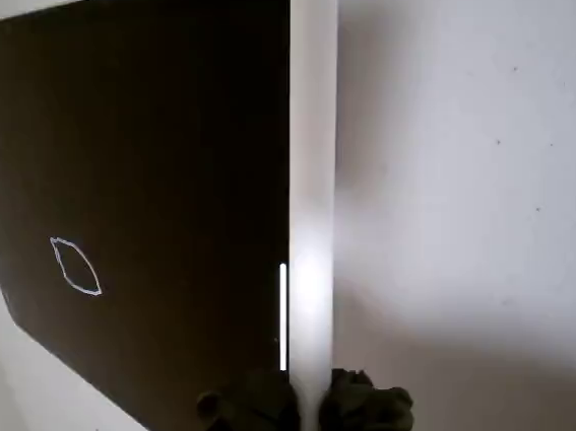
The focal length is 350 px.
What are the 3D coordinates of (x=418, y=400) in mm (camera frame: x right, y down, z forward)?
(32, 46, 90)

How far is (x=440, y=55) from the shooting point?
67 mm

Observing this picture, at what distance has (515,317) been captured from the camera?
0.074 meters

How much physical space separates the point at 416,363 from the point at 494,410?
18mm

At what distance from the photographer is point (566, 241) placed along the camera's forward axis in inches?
2.59

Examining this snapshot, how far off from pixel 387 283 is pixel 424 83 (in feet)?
0.141

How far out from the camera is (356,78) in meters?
0.075

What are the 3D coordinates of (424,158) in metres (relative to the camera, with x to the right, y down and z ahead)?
(0.026, -0.011, 0.073)

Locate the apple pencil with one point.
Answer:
(312, 171)

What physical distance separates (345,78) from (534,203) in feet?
0.137

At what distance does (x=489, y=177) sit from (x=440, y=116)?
14mm

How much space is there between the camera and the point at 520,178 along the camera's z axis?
0.218ft

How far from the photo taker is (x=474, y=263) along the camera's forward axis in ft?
0.244

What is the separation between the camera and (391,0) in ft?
0.225

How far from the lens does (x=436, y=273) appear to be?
0.079m
